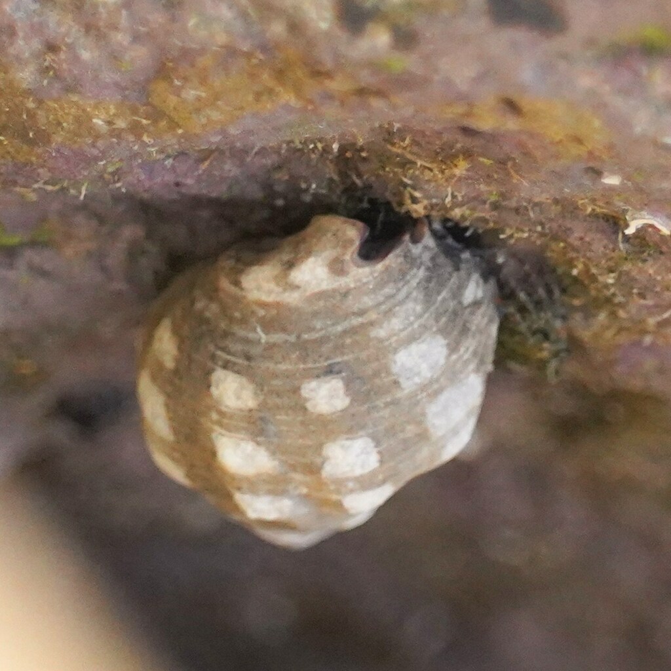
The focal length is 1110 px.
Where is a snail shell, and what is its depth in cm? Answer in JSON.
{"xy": [314, 376], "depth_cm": 5.5}
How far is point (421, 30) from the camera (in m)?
0.04
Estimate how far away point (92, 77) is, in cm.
4.7
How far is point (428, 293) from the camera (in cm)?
5.6
